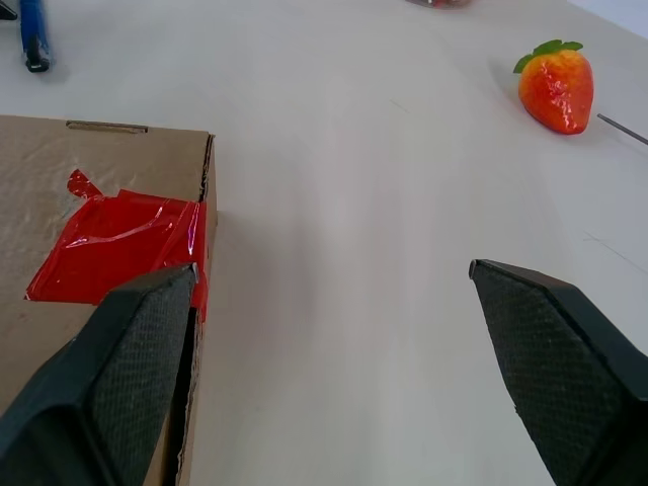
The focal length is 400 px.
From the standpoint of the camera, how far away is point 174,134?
17.5 cm

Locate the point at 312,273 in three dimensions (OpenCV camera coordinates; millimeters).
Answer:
(-2, 18, 223)

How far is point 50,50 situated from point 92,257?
0.25 m

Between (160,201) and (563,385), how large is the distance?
0.443 feet

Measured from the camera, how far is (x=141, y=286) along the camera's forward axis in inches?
3.14

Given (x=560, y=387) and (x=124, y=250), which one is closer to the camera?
(x=560, y=387)

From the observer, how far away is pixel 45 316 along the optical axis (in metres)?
0.12

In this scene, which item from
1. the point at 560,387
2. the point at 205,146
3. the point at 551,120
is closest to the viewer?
the point at 560,387

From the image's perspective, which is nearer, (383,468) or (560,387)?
(560,387)

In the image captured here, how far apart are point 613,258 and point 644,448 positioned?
10.10 inches

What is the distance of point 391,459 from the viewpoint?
167mm

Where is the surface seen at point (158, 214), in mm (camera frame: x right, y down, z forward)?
(-57, -10, 145)

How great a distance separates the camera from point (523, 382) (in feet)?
0.26

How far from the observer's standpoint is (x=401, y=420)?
0.18m

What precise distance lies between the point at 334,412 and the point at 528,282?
125 millimetres

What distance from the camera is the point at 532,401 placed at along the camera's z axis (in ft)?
0.25

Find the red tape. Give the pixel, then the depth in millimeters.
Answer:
[115, 248], 135 millimeters

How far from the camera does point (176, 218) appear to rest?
146 millimetres
